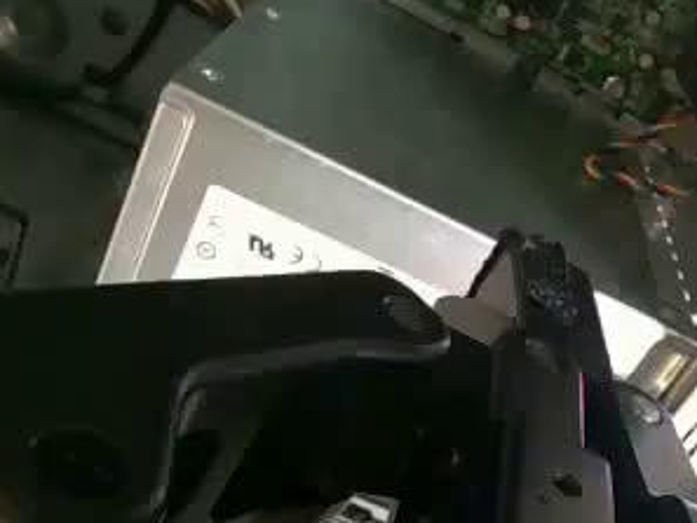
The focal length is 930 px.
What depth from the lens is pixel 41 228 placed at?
30.4 centimetres

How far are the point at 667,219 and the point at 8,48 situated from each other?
0.255 metres

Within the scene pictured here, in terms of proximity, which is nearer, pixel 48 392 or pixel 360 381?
pixel 48 392

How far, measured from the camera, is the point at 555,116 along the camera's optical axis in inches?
12.83

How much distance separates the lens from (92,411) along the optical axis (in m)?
0.078

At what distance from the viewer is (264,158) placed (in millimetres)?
217

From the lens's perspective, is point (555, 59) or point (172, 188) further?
point (555, 59)

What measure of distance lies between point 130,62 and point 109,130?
3.0cm

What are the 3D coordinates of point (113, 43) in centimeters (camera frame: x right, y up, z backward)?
(-8.5, 8.1, -37.2)

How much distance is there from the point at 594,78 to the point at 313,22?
0.366ft

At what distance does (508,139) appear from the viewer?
28.3 centimetres

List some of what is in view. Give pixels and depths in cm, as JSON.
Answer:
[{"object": "power supply", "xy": [299, 221], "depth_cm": 22.2}]

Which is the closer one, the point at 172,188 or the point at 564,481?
the point at 564,481

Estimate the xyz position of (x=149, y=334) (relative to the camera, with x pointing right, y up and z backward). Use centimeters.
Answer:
(-1.8, -0.7, -9.0)

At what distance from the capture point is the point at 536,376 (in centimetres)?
11.3

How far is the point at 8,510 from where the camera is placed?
0.220 ft

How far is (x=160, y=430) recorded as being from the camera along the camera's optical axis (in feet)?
0.258
